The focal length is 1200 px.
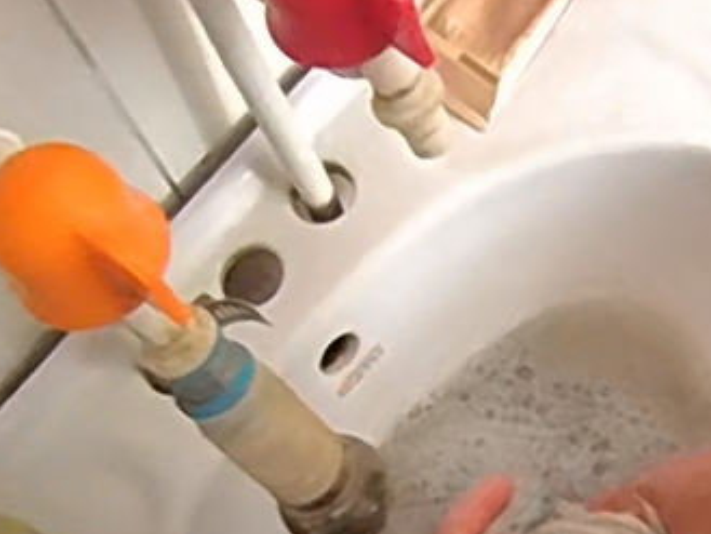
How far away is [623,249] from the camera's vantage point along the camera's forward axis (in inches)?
23.85

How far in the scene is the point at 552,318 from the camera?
0.629 m

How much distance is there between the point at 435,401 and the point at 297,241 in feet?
0.422

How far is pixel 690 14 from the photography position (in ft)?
1.881

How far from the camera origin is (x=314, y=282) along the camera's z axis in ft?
1.863

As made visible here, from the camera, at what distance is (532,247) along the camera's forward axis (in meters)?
0.605

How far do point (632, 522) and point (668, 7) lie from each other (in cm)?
26.1

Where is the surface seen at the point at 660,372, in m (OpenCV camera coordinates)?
(0.162, 0.056, 0.628)

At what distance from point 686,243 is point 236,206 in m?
0.224

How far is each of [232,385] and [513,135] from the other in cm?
25.5

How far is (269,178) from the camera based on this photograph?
22.15 inches

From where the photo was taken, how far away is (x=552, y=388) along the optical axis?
0.629 m

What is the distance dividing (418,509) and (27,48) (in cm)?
30.8

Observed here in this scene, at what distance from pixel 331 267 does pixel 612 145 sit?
0.144m

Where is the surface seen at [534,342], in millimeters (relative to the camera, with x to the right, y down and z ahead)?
(95, 40, 631)

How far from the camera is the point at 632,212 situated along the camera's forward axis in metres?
0.590

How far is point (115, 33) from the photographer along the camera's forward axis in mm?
457

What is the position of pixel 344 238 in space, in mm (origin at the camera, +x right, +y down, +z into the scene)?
(-5, -13, 570)
